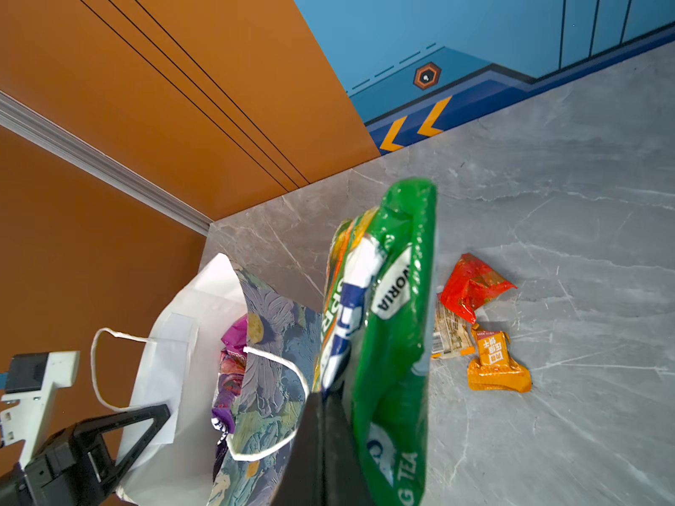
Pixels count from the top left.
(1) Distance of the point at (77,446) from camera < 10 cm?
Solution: No
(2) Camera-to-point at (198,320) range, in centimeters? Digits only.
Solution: 38.0
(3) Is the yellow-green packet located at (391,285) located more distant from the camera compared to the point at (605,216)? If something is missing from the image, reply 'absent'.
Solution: No
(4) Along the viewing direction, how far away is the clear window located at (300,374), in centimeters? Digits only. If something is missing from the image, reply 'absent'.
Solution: absent
